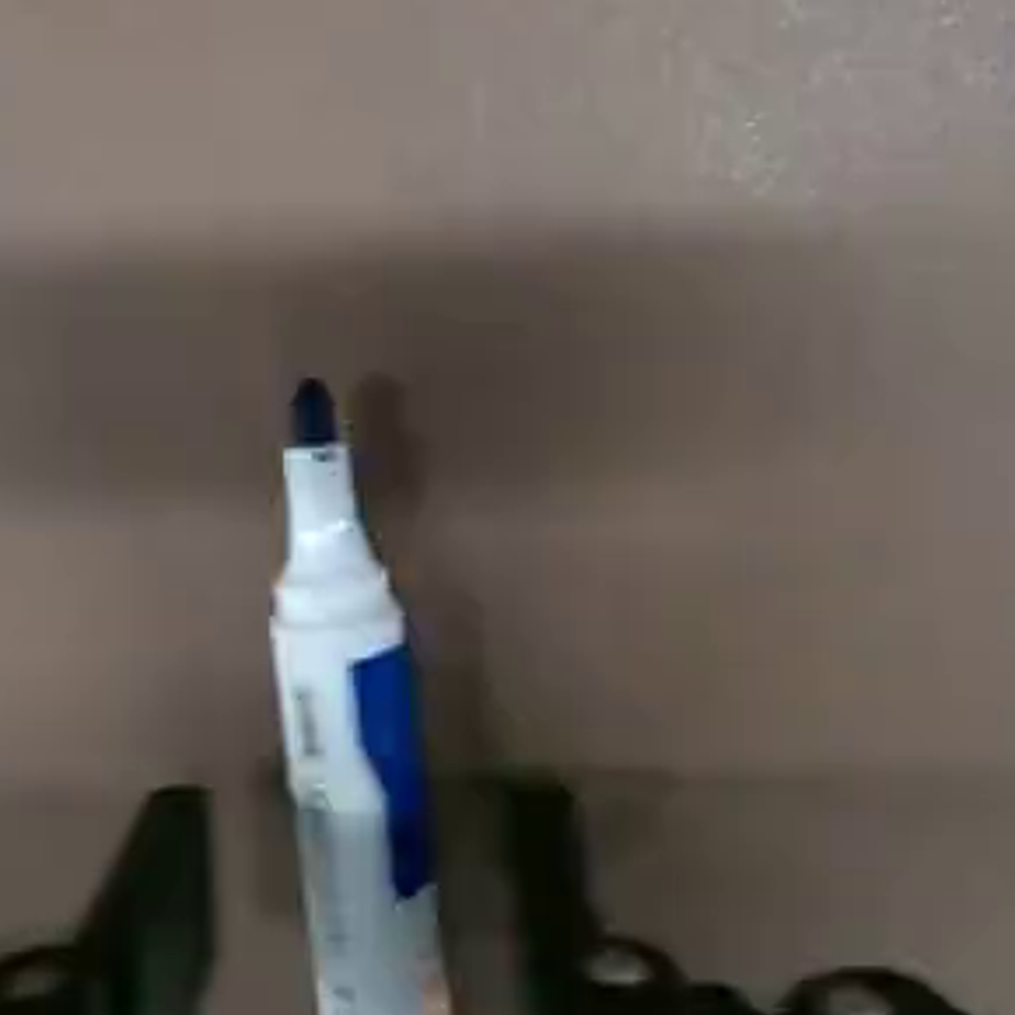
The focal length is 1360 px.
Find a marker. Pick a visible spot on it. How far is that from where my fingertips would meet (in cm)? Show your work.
Where the fingertips would meet: at (367, 845), depth ≈ 15.6 cm
Marker: at (348, 663), depth ≈ 14.1 cm
Forward = object depth − fingertip depth = 14.1 − 15.6 = -1.5 cm
Right of the fingertips ≈ -0.1 cm
Down from the fingertips ≈ -2.4 cm
Total distance = √(forward² + right² + down²) = √((-1.5)² + (-0.1)² + (-2.4)²) = 2.8 cm
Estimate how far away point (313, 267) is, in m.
0.155
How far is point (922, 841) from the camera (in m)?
0.154
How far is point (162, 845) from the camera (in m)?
0.135
